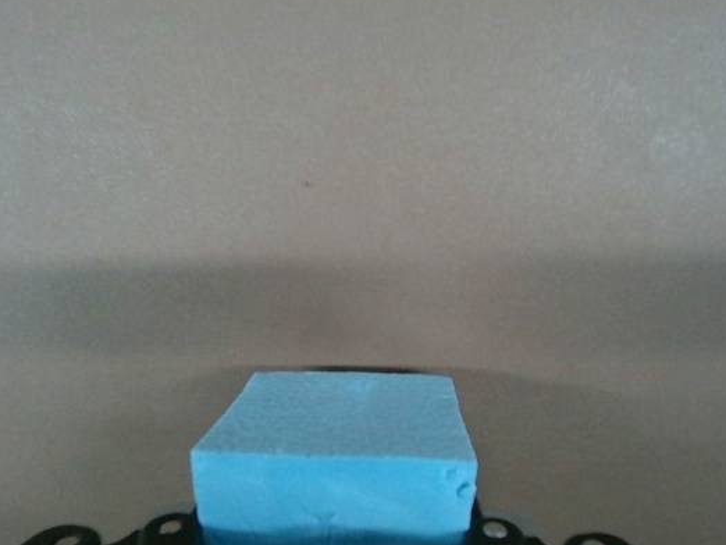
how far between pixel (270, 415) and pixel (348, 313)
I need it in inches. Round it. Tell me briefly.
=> Taking depth into account, pixel (270, 415) and pixel (348, 313) are 2 inches apart.
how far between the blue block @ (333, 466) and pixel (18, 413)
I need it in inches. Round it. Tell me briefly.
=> Taking depth into account, the blue block @ (333, 466) and pixel (18, 413) are 5 inches apart.
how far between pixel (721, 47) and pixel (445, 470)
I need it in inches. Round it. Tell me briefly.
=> Taking depth into account, pixel (721, 47) and pixel (445, 470) are 5 inches apart.
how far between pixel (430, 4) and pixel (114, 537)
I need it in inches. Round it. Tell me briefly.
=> Taking depth into account, pixel (430, 4) and pixel (114, 537) are 8 inches apart.
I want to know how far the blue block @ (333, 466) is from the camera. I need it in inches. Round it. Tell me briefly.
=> Seen from the camera, the blue block @ (333, 466) lies at a depth of 4 inches.
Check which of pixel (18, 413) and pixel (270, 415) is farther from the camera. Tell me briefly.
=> Measured from the camera, the farther of pixel (18, 413) and pixel (270, 415) is pixel (18, 413).
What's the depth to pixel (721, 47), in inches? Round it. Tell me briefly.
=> Looking through the camera, pixel (721, 47) is about 6 inches away.
